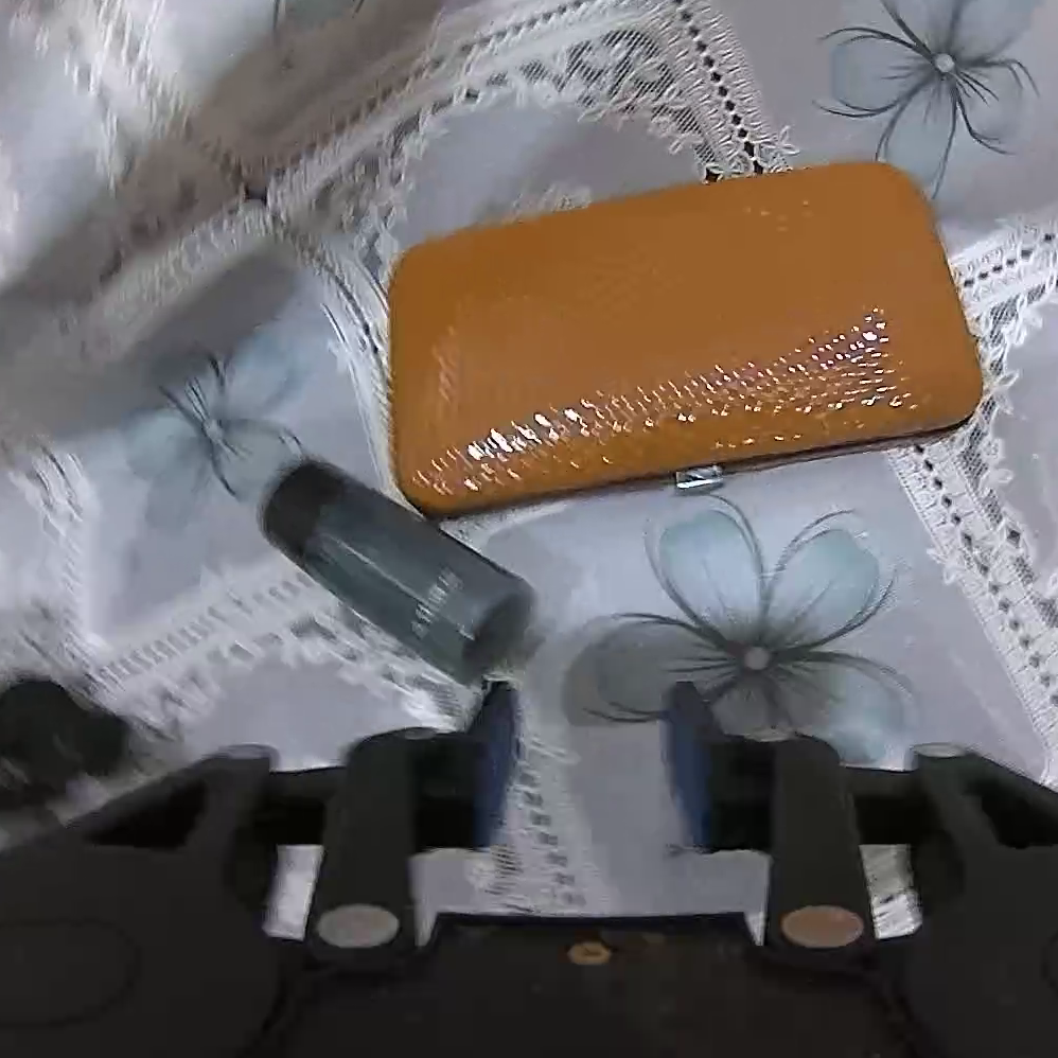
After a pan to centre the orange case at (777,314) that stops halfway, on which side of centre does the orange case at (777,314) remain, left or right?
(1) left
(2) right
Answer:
2
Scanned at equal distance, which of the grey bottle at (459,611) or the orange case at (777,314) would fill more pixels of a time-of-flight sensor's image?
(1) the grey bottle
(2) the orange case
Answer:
2
